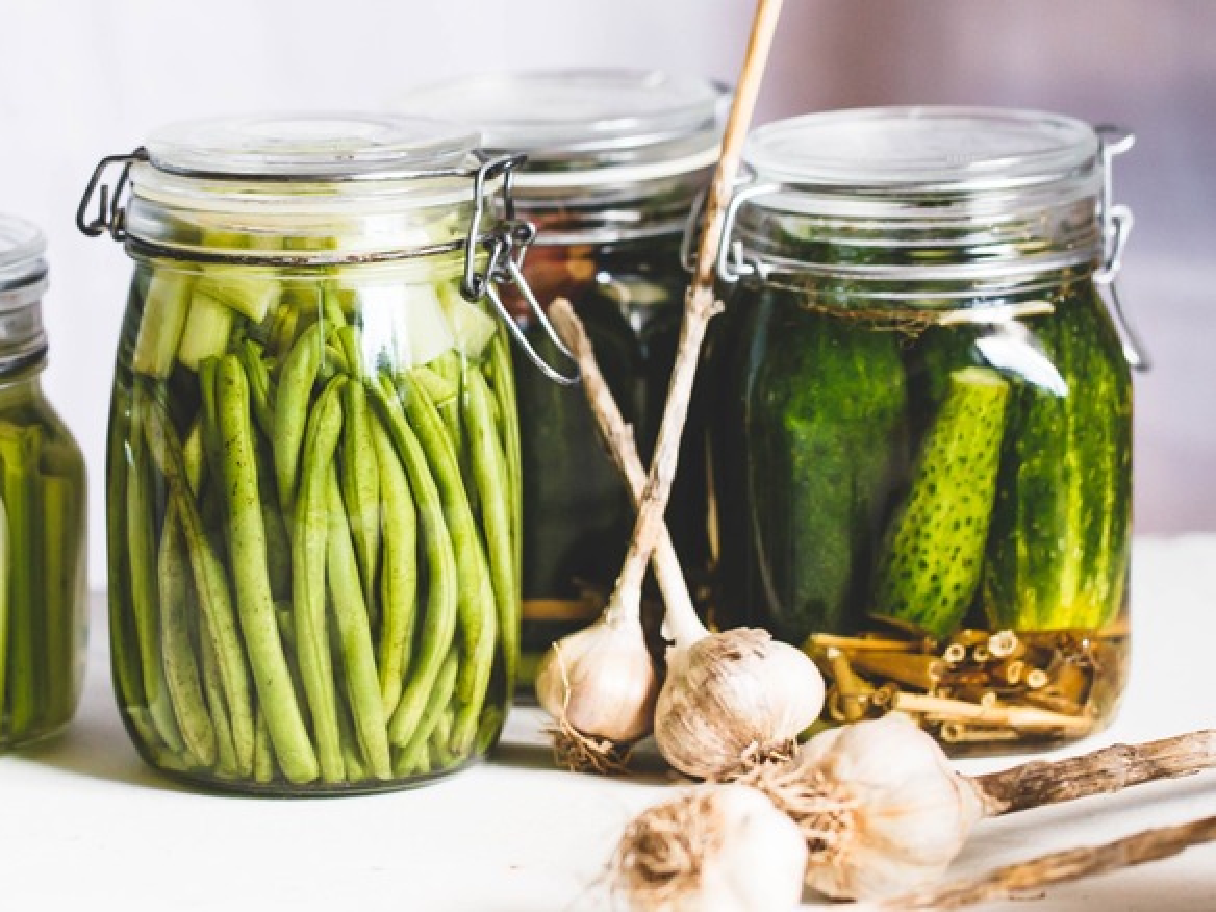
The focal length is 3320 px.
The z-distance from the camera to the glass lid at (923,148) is 92.0 centimetres.
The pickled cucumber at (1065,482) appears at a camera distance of 88.9 centimetres.
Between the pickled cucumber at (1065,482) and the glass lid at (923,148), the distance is 10.2 centimetres.
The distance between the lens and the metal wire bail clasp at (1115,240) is 94.7 centimetres.
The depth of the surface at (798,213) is 90.5 centimetres.
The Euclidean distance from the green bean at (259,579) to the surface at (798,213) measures 18.0 centimetres.
